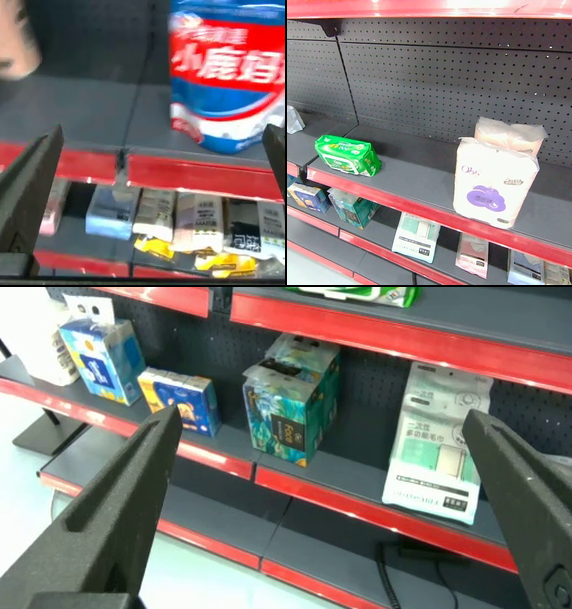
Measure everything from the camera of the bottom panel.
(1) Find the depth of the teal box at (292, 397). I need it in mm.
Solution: Depth: 643mm.
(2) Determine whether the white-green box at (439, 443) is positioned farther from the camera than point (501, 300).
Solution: yep
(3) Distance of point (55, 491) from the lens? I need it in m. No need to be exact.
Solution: Point (55, 491) sits about 1.22m away.
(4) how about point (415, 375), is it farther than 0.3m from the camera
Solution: yep
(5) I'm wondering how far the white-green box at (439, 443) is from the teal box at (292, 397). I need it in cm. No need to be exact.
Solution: It comes to 30cm.
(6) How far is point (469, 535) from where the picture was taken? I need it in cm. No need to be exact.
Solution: It's about 66cm away.
